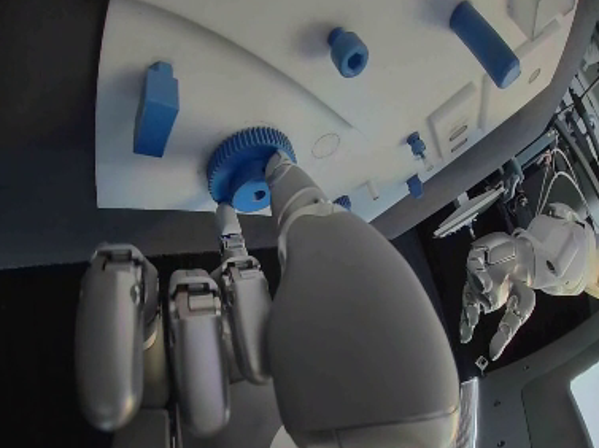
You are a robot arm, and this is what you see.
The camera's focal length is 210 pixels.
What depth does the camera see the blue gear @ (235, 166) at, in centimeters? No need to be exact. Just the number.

12

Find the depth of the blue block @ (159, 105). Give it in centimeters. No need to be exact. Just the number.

6

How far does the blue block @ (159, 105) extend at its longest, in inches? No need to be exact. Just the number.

1

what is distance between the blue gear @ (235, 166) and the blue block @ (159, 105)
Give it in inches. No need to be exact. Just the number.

3

